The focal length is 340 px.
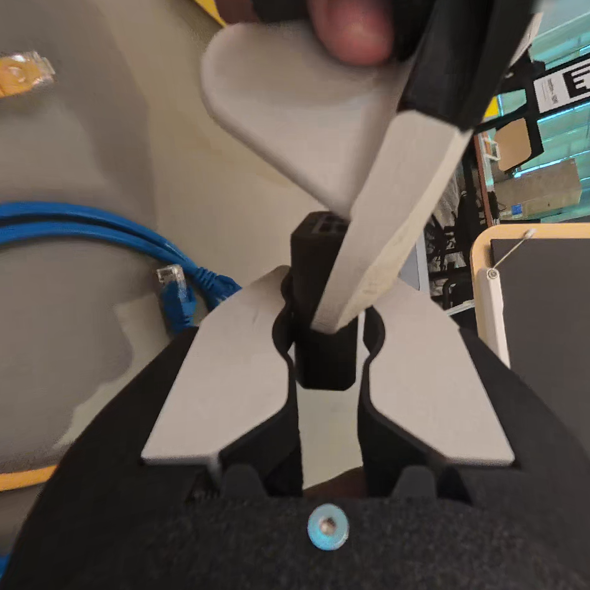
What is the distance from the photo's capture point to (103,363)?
0.548 ft

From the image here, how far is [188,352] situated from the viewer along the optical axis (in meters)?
0.089

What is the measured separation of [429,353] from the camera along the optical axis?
8.2 centimetres

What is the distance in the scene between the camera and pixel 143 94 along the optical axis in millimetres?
205

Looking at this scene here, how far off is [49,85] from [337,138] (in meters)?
0.165

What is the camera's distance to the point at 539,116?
0.791m

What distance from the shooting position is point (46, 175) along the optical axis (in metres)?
0.161

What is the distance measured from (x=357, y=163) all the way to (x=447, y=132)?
0.063 ft

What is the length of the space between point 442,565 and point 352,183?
0.068m

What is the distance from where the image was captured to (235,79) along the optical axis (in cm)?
7.5

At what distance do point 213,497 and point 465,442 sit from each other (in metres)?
0.050

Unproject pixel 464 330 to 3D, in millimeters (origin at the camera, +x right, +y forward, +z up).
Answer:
(47, 88, -10)

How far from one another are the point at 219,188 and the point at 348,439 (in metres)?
0.252

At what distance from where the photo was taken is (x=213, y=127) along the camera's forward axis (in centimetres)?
24.5

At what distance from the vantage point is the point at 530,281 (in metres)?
0.378

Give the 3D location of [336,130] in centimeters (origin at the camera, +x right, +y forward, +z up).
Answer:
(1.0, 7.2, 3.6)

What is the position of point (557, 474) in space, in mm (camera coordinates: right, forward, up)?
(47, 55, -32)

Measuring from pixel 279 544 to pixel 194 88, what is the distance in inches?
10.44
